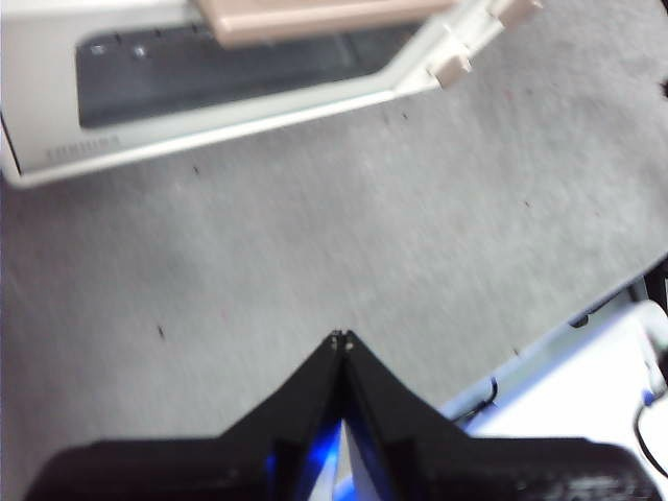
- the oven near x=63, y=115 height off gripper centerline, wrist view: 2.0 in up
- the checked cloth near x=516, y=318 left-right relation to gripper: no checked cloth visible
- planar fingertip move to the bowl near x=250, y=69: bowl not found
